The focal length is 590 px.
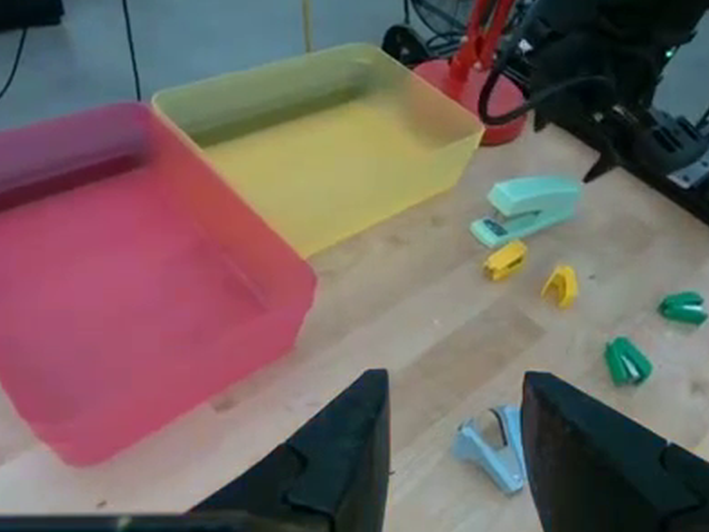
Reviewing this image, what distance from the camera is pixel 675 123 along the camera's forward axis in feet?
1.46

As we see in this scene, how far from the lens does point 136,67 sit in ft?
7.43

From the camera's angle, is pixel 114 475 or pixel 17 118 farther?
pixel 17 118

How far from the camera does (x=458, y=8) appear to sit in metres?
2.67

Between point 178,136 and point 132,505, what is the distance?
276 mm

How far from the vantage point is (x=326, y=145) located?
0.62 metres

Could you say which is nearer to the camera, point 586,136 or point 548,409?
point 548,409

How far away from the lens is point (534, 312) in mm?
491

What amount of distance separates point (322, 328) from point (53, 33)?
2.39 metres

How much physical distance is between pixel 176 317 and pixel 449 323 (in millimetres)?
210

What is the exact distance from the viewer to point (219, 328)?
0.44 metres

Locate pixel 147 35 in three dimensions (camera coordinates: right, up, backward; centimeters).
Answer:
(-83.1, 93.0, -245.4)

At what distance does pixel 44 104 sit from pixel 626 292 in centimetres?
205.1

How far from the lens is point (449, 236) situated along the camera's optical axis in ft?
1.79

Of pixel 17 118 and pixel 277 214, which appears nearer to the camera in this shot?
pixel 277 214

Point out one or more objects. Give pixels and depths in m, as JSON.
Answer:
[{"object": "stapler remover", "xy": [496, 447], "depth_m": 0.392}]

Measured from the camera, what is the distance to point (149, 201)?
519 mm

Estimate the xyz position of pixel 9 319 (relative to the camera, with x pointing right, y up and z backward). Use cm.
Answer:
(-23.7, -3.7, -42.0)
